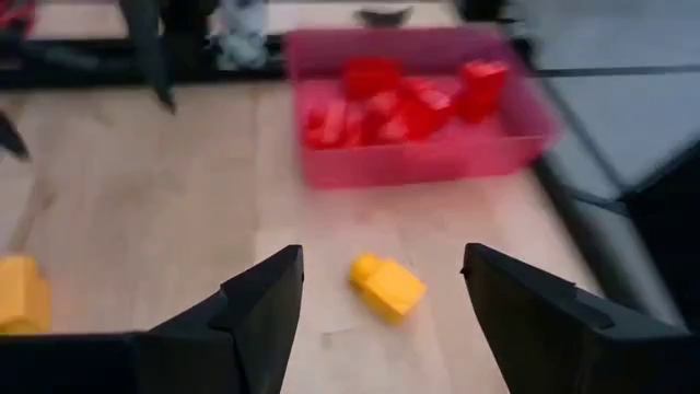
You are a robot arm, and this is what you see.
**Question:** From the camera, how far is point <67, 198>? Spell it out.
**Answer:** Thirty-two centimetres.

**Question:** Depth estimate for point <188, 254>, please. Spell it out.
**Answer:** Thirty centimetres.

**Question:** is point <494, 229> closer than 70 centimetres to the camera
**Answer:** Yes.

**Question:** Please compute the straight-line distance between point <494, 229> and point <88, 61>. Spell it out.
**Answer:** Forty-eight centimetres.

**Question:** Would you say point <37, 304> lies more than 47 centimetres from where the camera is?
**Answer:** No.

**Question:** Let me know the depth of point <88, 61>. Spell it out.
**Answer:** Thirty-nine centimetres.

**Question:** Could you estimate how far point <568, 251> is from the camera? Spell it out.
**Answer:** Thirty-five centimetres.

